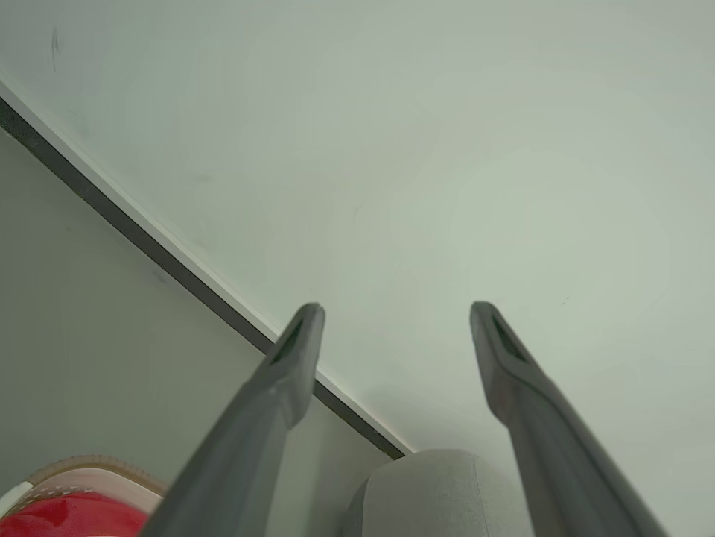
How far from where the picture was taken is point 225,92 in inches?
23.00

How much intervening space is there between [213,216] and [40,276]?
0.267 meters

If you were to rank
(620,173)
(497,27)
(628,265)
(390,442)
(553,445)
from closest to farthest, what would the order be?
(553,445) < (497,27) < (620,173) < (628,265) < (390,442)

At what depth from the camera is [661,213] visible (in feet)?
2.015

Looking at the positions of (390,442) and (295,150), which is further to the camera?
(390,442)

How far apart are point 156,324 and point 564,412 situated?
72.6 cm

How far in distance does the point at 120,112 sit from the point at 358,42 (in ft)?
1.299

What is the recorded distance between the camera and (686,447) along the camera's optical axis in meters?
0.918

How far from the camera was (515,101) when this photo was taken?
1.822 feet

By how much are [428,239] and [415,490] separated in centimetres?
45.3

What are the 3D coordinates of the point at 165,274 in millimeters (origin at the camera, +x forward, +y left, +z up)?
(747, 378, -12)

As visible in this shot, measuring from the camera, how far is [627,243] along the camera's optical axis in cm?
64.8

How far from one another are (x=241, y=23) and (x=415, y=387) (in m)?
0.787

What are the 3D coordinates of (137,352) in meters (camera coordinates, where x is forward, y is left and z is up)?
(0.611, 0.359, -0.138)

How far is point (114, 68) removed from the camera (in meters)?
0.579

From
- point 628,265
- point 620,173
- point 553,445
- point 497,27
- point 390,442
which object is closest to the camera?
point 553,445

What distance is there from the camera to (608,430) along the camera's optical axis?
893 mm

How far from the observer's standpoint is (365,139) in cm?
60.2

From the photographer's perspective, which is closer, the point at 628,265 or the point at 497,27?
the point at 497,27

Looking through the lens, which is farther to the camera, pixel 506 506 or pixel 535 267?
pixel 535 267

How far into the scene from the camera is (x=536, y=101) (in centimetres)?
55.3

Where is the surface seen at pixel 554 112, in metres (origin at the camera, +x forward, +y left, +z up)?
(0.557, -0.314, 0.248)

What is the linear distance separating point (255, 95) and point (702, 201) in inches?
31.29
